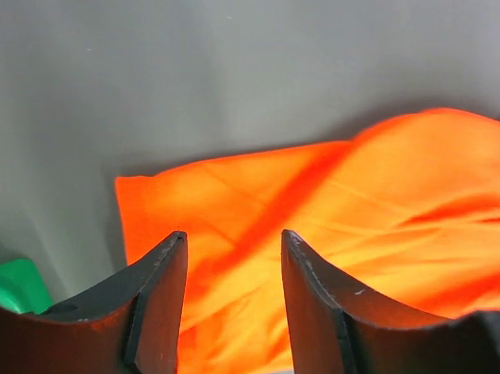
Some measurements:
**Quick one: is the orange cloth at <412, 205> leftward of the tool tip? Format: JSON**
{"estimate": false}

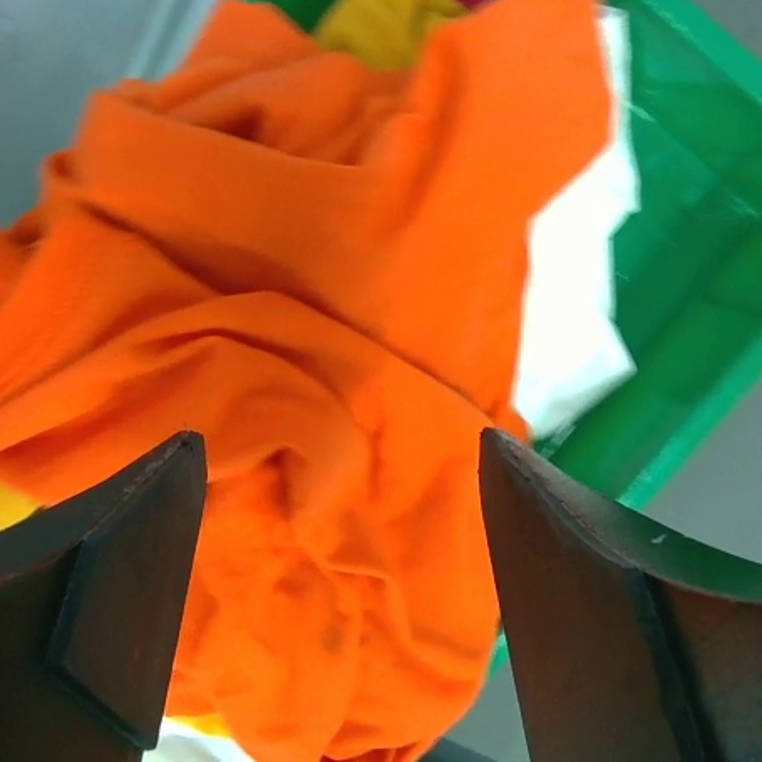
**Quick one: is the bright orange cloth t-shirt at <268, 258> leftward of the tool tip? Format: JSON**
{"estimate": true}

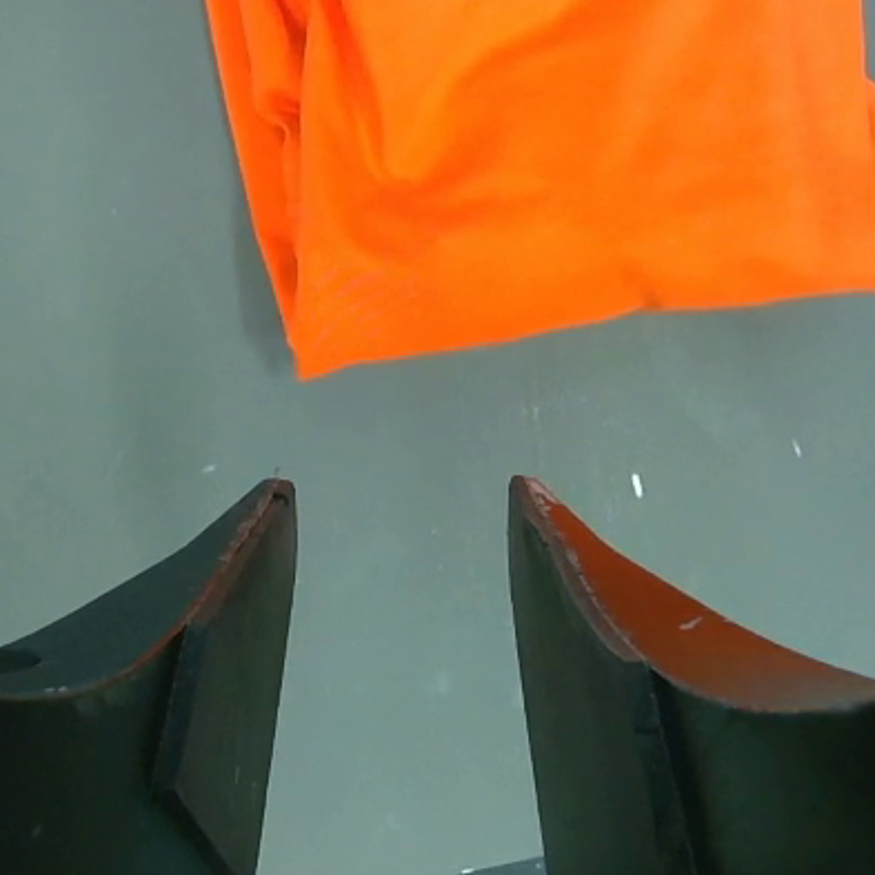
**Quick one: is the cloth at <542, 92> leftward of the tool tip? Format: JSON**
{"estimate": false}

